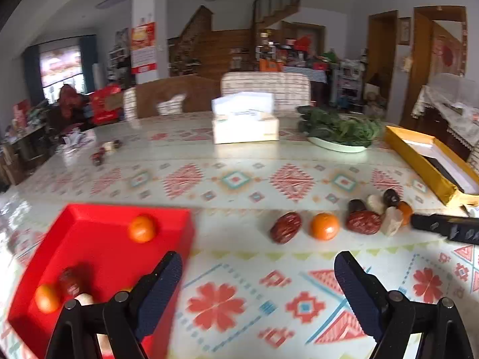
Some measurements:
In the image, going from the red tray at (x=88, y=238) to the tissue box at (x=243, y=129), is the direction up or down? Answer: up
Destination is the yellow box at (x=395, y=137). Moving the red tray at (x=88, y=238) there: closer to the camera or farther from the camera? Answer: farther
quick depth q: does the tissue box at (x=243, y=129) need to go farther from the cam or closer to the cam to get to the red tray at (x=88, y=238)? Answer: closer
When the red tray at (x=88, y=238) is moved to the yellow box at (x=395, y=137), does it go right or left in the photo? Answer: right
To get to the red tray at (x=88, y=238), must the tissue box at (x=243, y=129) move right or left in the picture? Answer: left
